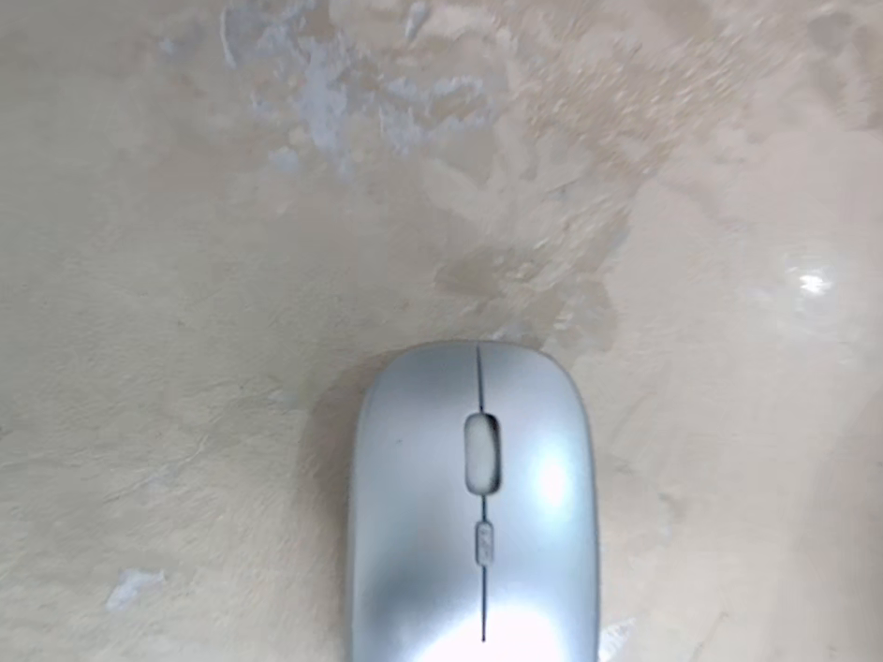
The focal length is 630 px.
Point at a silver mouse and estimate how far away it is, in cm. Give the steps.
Pixel: (473, 592)
Edges: (345, 594), (598, 594)
Span in pixels = 598 - 345 = 253 px
Actual span ~ 5.4 cm
Depth = focal length * actual span / span in pixels = 630 * 5.4 / 253 = 13.4 cm
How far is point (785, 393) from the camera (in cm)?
17.2
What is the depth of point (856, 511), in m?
0.177
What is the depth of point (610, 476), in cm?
16.1
